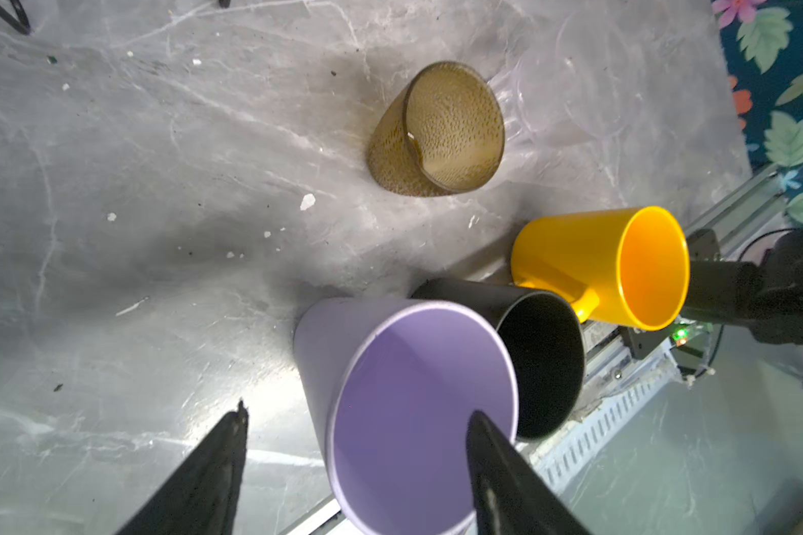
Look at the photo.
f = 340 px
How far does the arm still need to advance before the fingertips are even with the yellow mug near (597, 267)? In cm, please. About 13.5 cm
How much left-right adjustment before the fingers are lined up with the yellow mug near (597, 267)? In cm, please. Right: 16.6 cm
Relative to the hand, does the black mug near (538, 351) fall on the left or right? Right
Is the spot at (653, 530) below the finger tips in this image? Yes
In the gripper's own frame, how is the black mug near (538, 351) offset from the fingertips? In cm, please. Right: 12.7 cm, then down: 8.3 cm, then forward: 11.4 cm
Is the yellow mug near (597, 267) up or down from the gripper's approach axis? Down
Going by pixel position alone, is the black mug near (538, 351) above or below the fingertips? Above
